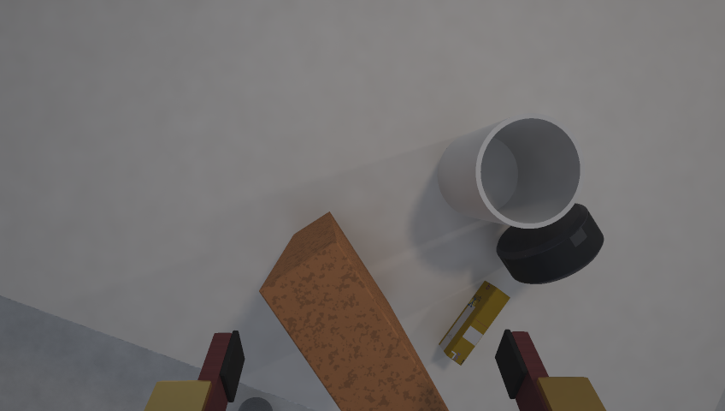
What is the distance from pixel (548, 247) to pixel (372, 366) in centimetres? 20.0
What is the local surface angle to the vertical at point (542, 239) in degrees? 1
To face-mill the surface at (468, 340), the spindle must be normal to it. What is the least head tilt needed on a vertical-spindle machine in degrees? 0
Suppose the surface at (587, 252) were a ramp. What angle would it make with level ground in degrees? 9
